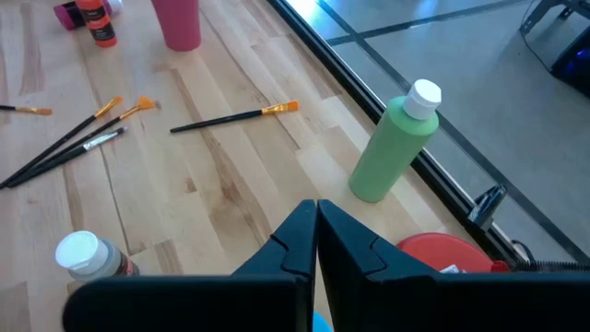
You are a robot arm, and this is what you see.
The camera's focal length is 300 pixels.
[INFO] grip width for the green bottle: 0.047m.
[INFO] range to the green bottle: 0.268m.
